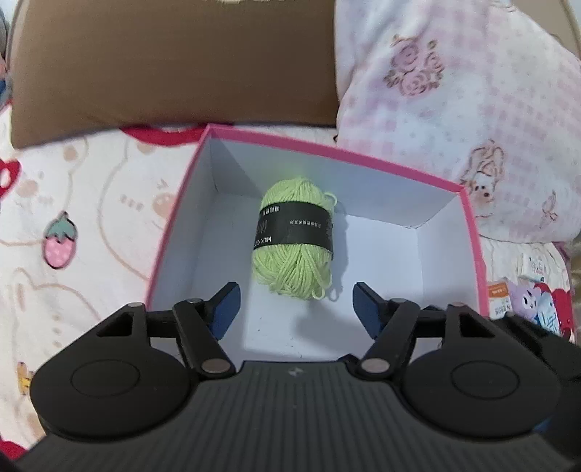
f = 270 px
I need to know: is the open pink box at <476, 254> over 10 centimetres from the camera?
yes
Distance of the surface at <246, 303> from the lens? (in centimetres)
27.2 centimetres
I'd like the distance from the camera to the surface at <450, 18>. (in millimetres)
198 millimetres
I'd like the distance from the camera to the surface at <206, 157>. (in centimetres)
24.7 centimetres
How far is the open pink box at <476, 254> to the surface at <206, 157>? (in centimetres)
28.8 centimetres
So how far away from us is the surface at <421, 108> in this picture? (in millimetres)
274 millimetres
